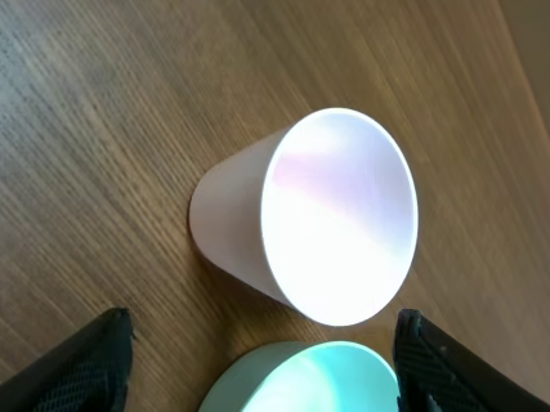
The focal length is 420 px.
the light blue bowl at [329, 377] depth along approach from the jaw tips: 9.6 cm.
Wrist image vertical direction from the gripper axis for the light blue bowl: Down.
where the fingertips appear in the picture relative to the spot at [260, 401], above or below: Above.
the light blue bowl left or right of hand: Right.
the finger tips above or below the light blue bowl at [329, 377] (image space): Above.
